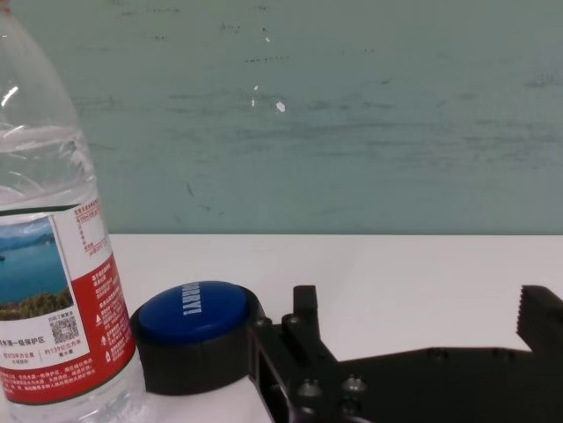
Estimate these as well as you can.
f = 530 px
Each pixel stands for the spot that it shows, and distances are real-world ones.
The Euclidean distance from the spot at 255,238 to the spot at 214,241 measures 4 centimetres.
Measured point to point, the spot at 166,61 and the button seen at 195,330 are 30 centimetres apart.
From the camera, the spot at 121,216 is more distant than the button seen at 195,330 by 29 centimetres.
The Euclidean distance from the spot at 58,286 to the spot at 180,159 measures 32 centimetres.
